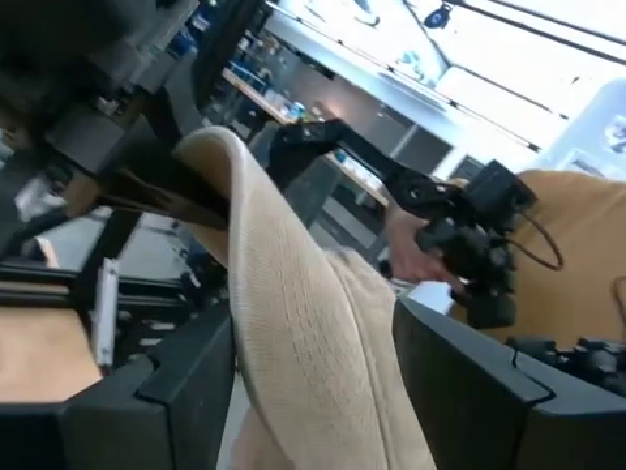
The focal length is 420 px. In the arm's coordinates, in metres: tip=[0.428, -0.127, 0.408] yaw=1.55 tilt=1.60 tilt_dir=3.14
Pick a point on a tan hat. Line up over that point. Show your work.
Tan hat: pixel (313, 299)
Spot straight below the gripper: (302, 329)
Error right in the image ~ 0.001 m
Error up in the image ~ 0.009 m
Image right, in the arm's axes = (cos(yaw), sin(yaw)) = (cos(1.55), sin(1.55)) = (0.021, 1.000)
Image up, in the arm's axes = (-sin(yaw), cos(yaw)) = (-1.000, 0.021)
Move = error right * image right + error up * image up = 0.001 * (0.021, 1.000) + 0.009 * (-1.000, 0.021) = (-0.009, 0.001) m
New position = tip + move = (0.428, -0.127) + (-0.009, 0.001) = (0.419, -0.126) m
Distance to move = sqrt((-0.009)**2 + 0.001**2) = 0.009 m
Lined up to begin with (within 0.02 m)? 0.009 < 0.02, so yes
